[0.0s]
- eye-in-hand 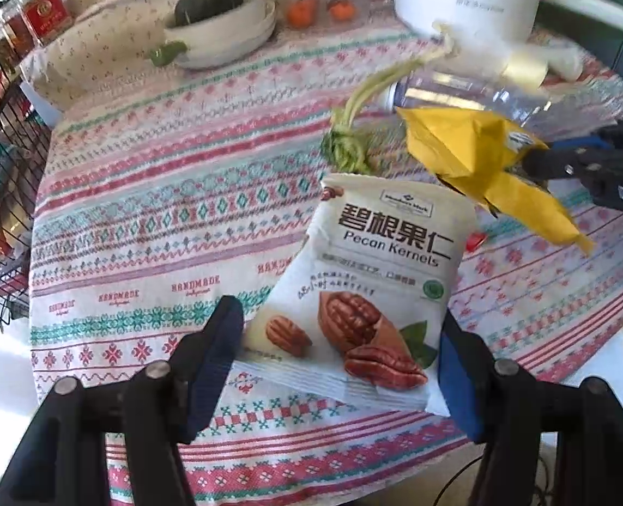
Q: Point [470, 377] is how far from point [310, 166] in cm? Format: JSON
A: {"result_cm": 23.6}
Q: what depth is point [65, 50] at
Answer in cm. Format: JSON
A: {"result_cm": 41.0}
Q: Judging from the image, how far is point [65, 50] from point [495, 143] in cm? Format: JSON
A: {"result_cm": 69.0}
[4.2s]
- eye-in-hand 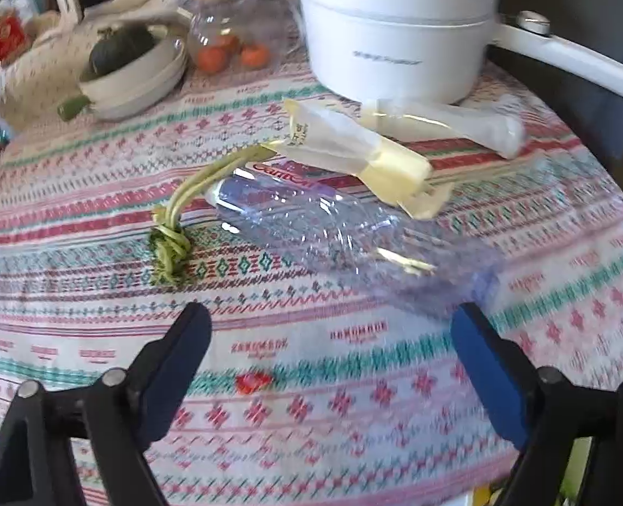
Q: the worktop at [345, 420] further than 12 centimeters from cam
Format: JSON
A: {"result": true}
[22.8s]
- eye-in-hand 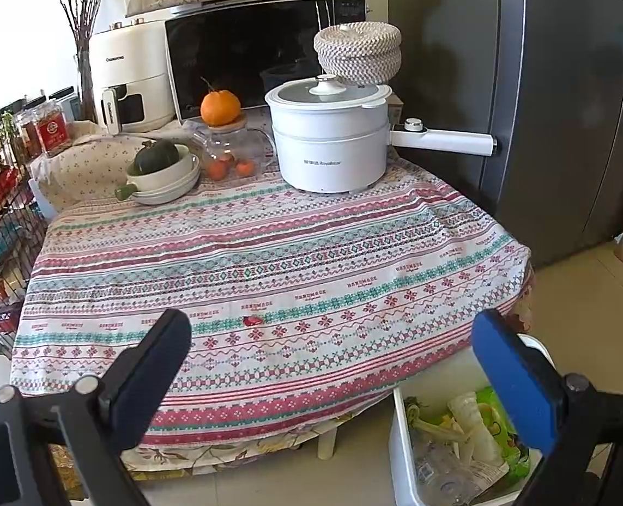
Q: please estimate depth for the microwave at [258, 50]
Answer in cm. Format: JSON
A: {"result_cm": 60.5}
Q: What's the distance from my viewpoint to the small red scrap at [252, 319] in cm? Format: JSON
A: {"result_cm": 39.9}
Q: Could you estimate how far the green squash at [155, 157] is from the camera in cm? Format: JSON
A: {"result_cm": 60.6}
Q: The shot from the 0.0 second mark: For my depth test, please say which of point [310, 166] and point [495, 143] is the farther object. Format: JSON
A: {"result": "point [310, 166]"}
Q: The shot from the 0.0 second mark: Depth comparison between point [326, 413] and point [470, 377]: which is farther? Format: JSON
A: {"result": "point [326, 413]"}
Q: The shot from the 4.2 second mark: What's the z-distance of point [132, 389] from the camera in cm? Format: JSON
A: {"result_cm": 7.3}
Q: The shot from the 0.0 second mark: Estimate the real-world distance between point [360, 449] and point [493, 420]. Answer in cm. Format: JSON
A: {"result_cm": 13.6}
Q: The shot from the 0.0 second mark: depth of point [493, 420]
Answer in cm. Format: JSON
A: {"result_cm": 6.2}
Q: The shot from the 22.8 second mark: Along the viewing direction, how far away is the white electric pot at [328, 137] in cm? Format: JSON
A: {"result_cm": 51.6}
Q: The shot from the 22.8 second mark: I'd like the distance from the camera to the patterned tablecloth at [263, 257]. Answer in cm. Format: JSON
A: {"result_cm": 49.3}
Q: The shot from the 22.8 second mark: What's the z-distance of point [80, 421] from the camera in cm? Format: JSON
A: {"result_cm": 5.7}
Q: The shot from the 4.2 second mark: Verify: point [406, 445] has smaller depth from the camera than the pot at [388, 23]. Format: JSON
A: {"result": true}
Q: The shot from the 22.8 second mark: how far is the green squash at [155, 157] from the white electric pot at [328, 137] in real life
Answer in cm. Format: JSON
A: {"result_cm": 35.8}
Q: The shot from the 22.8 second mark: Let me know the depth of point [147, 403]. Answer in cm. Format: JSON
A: {"result_cm": 8.0}
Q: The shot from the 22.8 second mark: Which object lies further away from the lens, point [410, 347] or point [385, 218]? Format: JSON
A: {"result": "point [385, 218]"}
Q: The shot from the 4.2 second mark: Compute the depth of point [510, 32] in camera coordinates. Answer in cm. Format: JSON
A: {"result_cm": 25.1}
